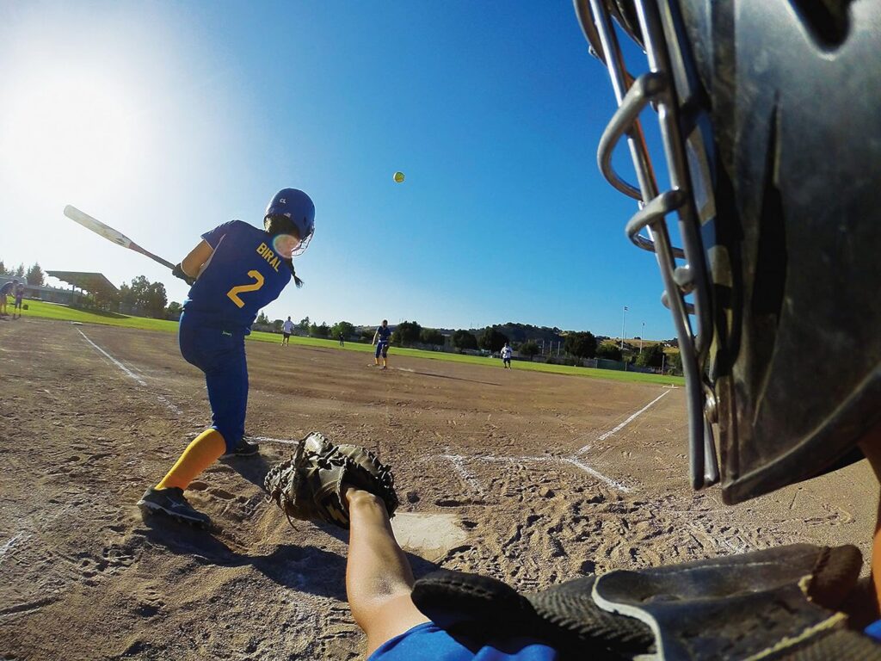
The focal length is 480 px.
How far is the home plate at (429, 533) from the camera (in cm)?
217.4
